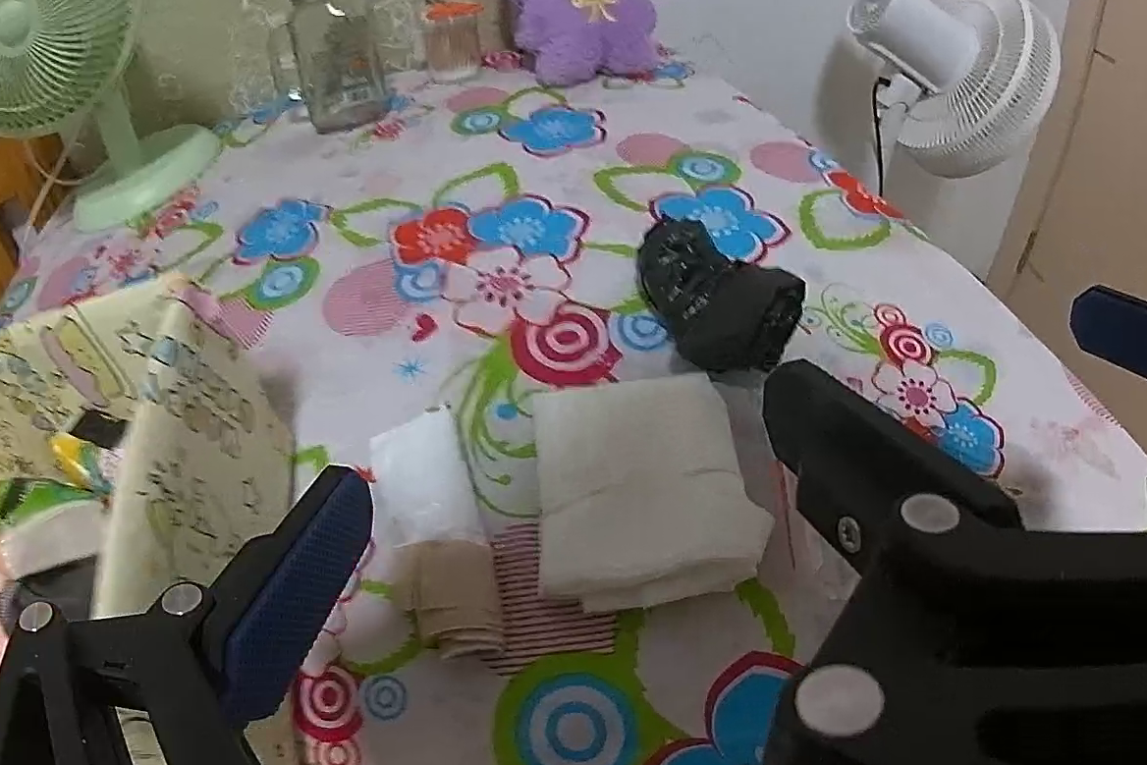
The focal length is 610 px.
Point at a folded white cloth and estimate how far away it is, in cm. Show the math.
Pixel: (642, 498)
Endpoints: (540, 508), (743, 479)
Size in pixels = √((743 - 540)² + (508 - 479)²) = 205 px
Actual size ≈ 6.8 cm
Distance = focal length · actual size / size in pixels = 610 · 6.8 / 205 = 20.2 cm
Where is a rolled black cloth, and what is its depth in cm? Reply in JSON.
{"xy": [721, 301], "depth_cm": 24.0}
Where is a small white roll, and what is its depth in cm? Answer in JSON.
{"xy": [424, 488], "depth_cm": 19.9}
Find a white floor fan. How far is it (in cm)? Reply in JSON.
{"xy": [966, 76], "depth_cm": 60.9}
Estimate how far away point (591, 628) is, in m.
0.176
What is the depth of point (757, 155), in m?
0.415
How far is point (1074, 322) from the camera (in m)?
0.132
